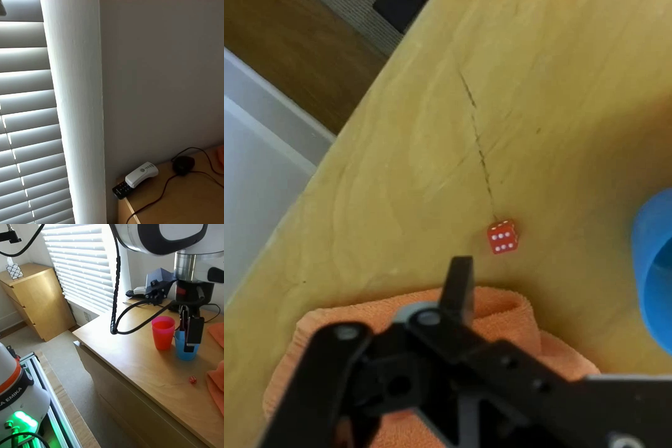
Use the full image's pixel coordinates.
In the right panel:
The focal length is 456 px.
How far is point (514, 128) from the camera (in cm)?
26.3
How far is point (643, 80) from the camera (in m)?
0.250
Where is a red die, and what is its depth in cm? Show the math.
Pixel: (503, 238)
Edges: (499, 220), (506, 252)
Apparent size = sqrt((506 - 499)^2 + (252 - 220)^2) = 33 px
True size ≈ 1.9 cm
Depth = focal length * true size / apparent size = 456 * 1.9 / 33 = 26.3 cm
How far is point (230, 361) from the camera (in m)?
0.328
